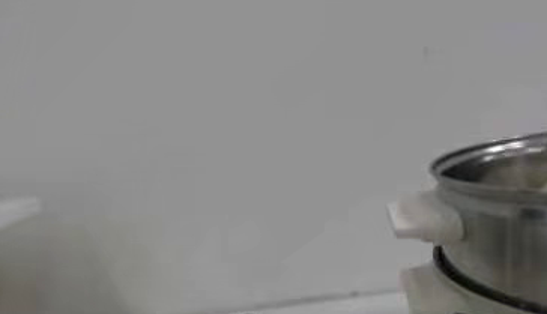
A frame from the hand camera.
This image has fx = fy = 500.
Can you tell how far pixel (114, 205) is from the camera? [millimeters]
709 millimeters.
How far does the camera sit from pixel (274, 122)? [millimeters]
Estimated at 675 millimeters.
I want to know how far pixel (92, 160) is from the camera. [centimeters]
Maybe 70.3 centimeters.
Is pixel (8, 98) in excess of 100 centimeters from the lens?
No.
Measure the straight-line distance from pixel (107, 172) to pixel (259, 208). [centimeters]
approx 21.2 centimeters
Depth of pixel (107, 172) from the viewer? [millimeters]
Around 704 millimeters.
